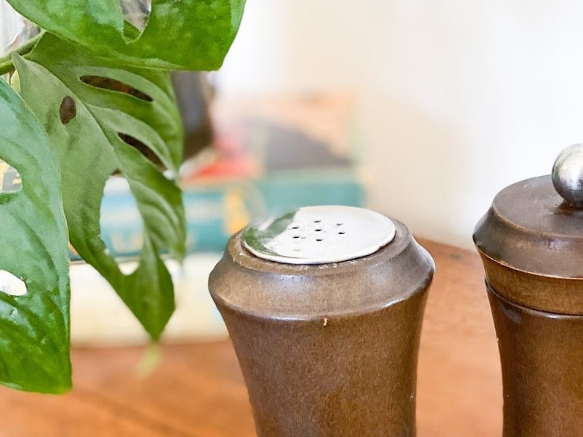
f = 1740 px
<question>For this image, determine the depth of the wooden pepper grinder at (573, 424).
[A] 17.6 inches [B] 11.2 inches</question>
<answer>[A]</answer>
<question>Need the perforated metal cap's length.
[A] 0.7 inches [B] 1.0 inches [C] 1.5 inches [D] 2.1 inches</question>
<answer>[C]</answer>
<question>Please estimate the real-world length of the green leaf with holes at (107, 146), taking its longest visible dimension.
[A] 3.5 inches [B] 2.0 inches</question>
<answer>[A]</answer>
